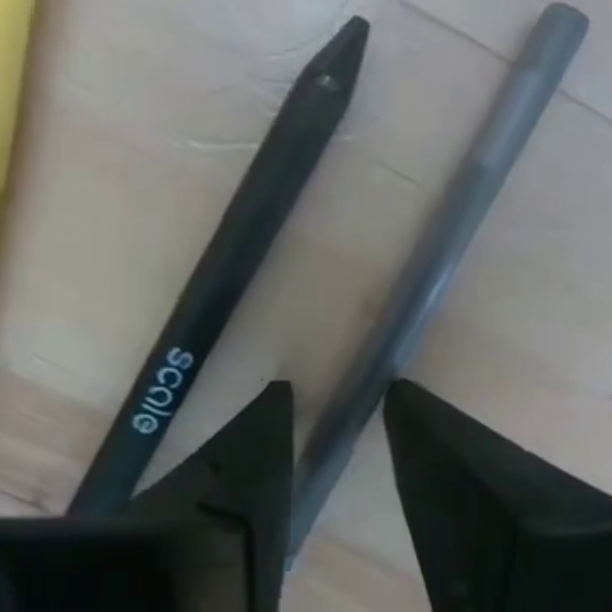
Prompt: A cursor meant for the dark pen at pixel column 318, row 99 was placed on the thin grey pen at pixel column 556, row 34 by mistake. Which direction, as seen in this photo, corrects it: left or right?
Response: left

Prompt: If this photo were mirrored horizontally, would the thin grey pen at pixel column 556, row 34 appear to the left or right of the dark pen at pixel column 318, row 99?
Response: left

